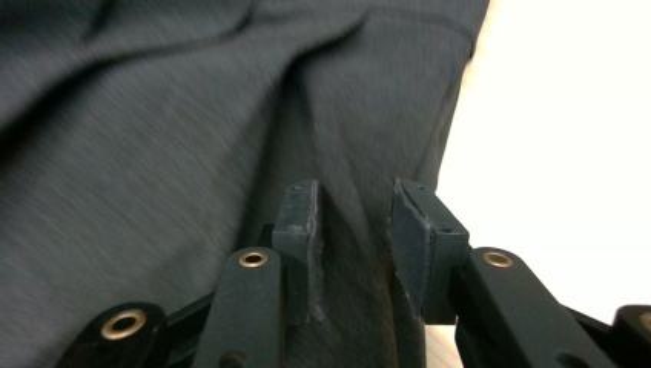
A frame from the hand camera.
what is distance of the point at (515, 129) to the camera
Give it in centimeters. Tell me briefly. Depth: 14.5 cm.
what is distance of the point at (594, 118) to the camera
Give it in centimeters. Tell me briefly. Depth: 14.5 cm.
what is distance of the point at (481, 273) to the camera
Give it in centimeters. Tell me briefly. Depth: 6.6 cm.
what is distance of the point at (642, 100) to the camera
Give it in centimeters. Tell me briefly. Depth: 14.9 cm.
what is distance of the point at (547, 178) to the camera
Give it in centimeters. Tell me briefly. Depth: 13.4 cm.
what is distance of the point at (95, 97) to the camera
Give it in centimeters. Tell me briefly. Depth: 16.4 cm.
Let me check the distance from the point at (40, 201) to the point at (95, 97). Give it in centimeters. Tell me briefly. 5.9 cm or so.
